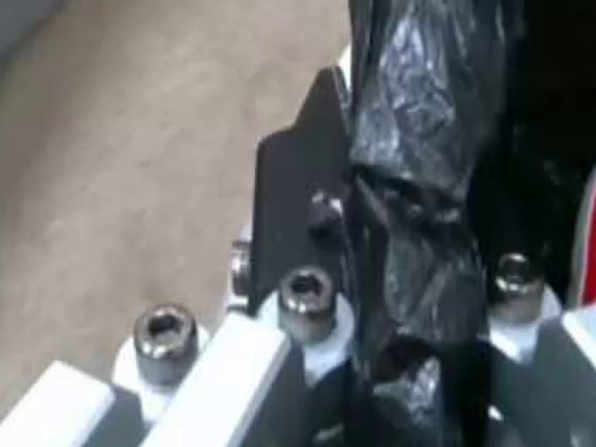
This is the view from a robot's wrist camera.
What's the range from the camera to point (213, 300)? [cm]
47.8 cm.
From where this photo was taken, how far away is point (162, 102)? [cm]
54.7 cm.
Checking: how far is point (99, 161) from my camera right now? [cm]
53.0 cm.
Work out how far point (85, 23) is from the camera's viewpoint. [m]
0.587 m.
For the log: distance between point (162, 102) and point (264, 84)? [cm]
8.3 cm.
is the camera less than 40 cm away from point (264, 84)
No.
